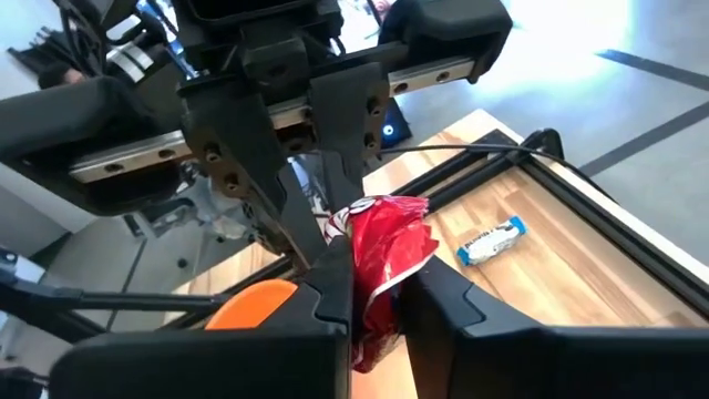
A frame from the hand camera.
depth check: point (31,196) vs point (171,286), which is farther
point (31,196)
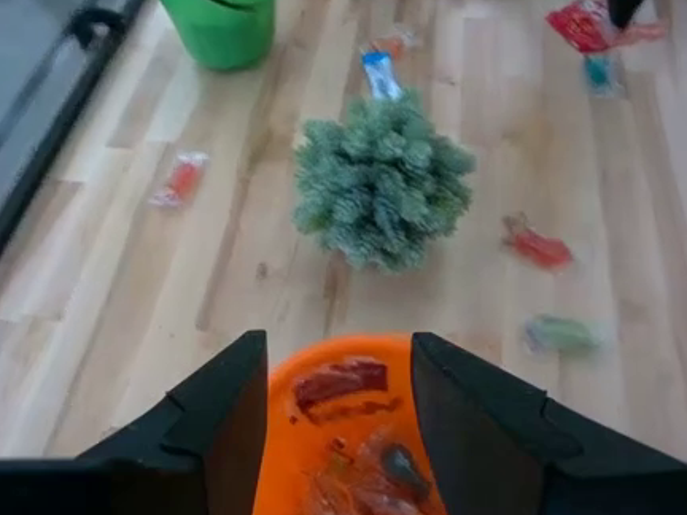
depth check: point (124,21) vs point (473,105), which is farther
point (124,21)
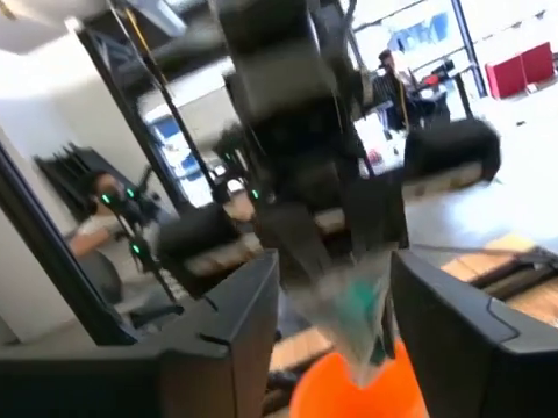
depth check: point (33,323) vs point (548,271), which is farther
point (33,323)
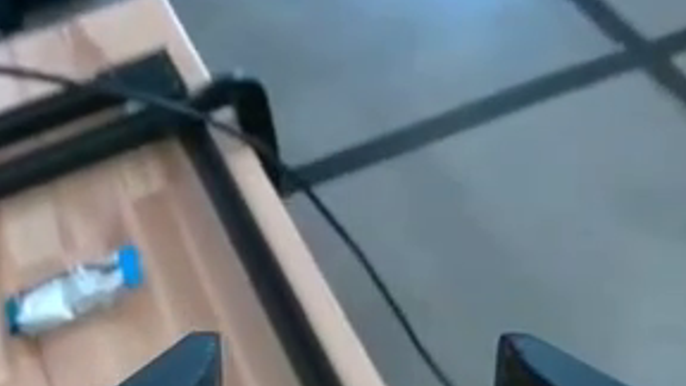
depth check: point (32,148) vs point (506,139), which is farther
point (506,139)
